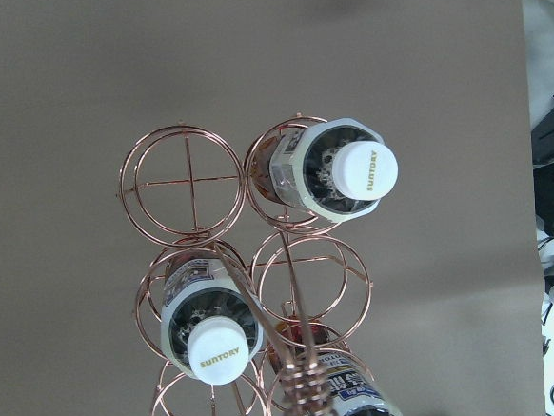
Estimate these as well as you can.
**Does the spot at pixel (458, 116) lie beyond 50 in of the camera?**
no

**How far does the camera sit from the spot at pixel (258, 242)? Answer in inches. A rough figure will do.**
approx. 23 in

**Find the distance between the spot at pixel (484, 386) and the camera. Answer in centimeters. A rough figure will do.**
approx. 64 cm

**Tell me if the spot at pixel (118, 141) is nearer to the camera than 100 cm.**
yes

